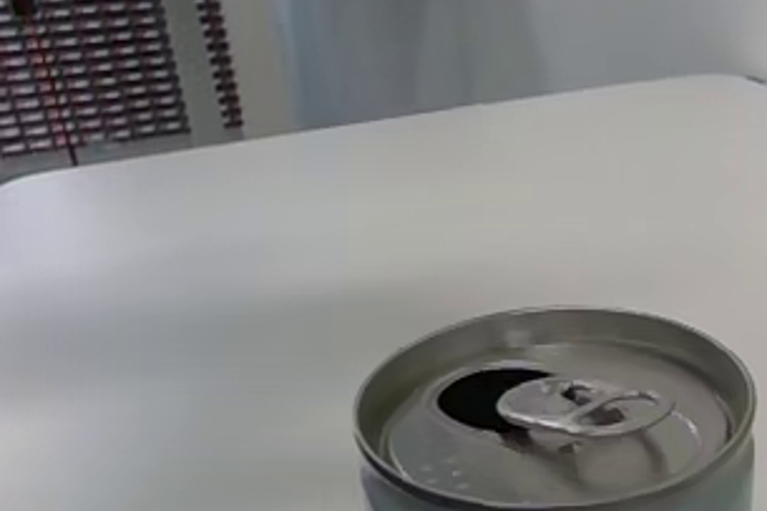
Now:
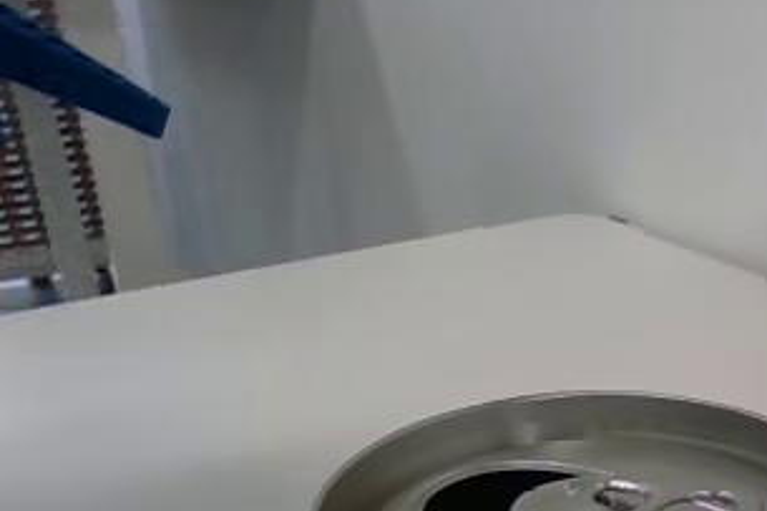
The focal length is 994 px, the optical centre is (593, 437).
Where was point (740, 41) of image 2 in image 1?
out of view
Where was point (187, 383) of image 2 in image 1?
[315, 218]
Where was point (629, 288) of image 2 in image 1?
[765, 142]
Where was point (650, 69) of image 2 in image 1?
out of view
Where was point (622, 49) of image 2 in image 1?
out of view
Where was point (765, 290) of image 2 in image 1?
out of view
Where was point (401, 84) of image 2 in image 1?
out of view
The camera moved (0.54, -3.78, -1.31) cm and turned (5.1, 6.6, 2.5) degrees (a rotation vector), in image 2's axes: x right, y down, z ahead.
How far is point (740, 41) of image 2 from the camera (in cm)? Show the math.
Same point in image 1: out of view, so can't triangulate
Depth: about 74.2 cm
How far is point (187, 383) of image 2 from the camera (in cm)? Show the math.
Same point in image 1: (315, 218)
Lens distortion: small
Without the rotation = (315, 218) rotated by (-5.1, -6.6, -2.5) degrees = (184, 317)
Shift in y = 317 - 383 = -66 px
Pixels from centre = 317 - 437 = -120 px
Depth = (focal length * move down - pixels from centre * move ahead) / shift = (994 * (-3.78) - (-120) * (-1.31)) / (-66) = (-3757.32 - 157.2) / (-66) = -3914.52 / (-66) = 59.3 cm
